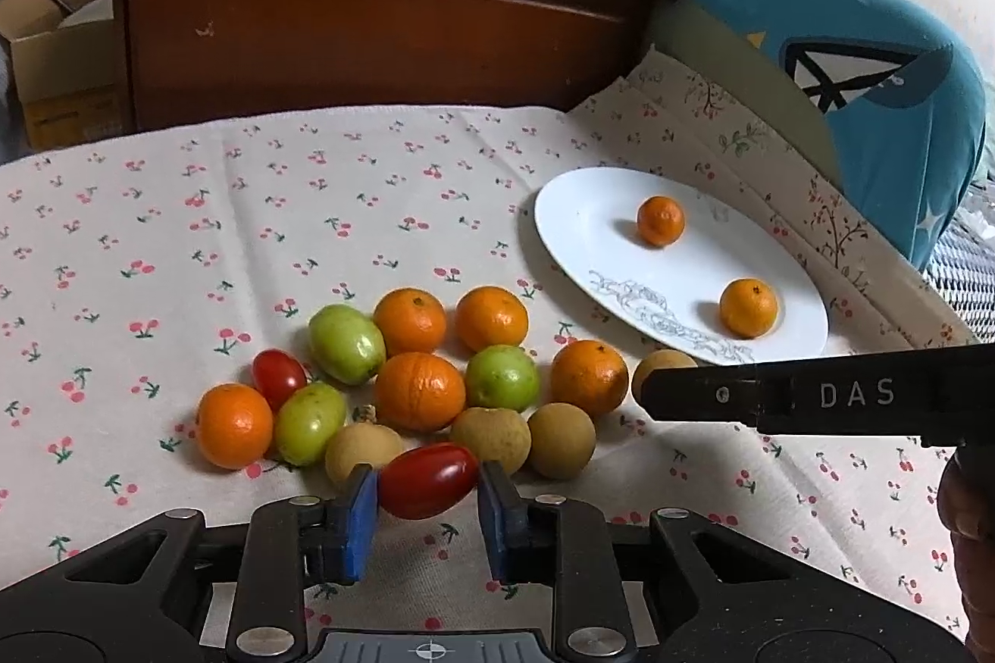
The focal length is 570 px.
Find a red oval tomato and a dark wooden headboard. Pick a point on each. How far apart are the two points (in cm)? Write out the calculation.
Red oval tomato: at (429, 478), depth ~ 14.4 cm
Dark wooden headboard: at (371, 20), depth ~ 38.7 cm
Offset across the image ~ 28.6 cm
Depth offset = 38.7 - 14.4 = 24.3 cm
Distance = sqrt(offset across the image**2 + depth offset**2) = sqrt(28.6**2 + 24.3**2) = 37.5 cm
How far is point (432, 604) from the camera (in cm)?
16.4
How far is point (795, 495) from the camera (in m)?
0.21
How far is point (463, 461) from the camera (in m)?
0.15
